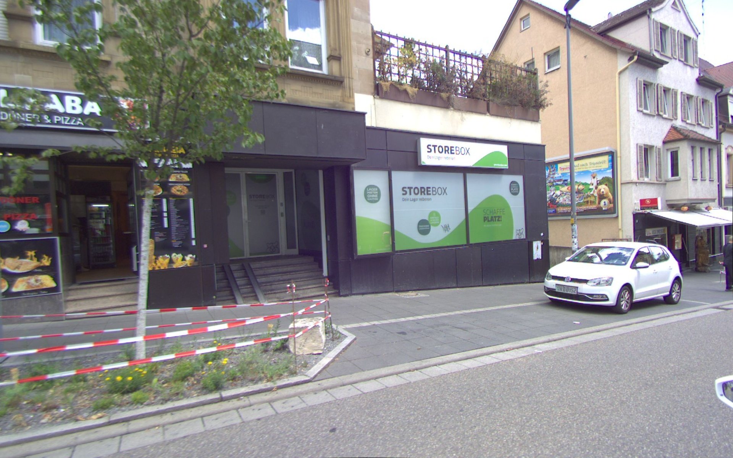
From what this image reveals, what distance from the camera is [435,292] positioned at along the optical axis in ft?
31.1

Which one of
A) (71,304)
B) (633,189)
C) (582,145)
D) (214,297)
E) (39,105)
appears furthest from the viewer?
(582,145)

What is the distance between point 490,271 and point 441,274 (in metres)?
1.91

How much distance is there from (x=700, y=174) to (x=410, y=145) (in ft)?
56.7

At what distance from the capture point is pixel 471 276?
1135cm

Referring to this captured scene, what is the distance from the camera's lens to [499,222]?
12133 mm

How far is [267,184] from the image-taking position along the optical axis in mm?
11377

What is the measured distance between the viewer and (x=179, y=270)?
7.34 metres

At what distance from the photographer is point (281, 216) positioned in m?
11.6

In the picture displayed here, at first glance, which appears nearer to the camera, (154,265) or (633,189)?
(154,265)

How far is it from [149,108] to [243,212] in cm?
723

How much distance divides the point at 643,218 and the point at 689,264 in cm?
560

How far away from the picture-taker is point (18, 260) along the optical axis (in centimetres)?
614

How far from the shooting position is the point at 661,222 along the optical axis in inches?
727

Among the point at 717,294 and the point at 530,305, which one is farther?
the point at 717,294

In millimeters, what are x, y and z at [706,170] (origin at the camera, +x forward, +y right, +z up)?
(19022, 17064, 2976)

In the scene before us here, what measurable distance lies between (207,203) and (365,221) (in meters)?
3.70

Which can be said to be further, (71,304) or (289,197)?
(289,197)

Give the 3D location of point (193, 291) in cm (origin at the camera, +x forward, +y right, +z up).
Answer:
(749, -350, -113)

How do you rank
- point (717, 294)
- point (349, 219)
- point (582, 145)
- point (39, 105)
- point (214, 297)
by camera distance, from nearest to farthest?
point (39, 105) < point (214, 297) < point (349, 219) < point (717, 294) < point (582, 145)

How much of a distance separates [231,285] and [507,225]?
8.66 m

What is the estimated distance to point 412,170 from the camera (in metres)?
10.3

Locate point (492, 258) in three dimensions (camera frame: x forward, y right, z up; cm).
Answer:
(1191, 391, -80)
